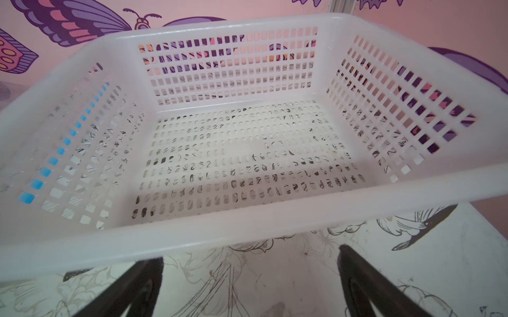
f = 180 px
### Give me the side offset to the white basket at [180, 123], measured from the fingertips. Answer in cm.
10.9 to the left

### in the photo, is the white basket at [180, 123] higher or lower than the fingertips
higher

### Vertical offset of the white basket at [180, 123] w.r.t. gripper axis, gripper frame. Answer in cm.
0.6 up

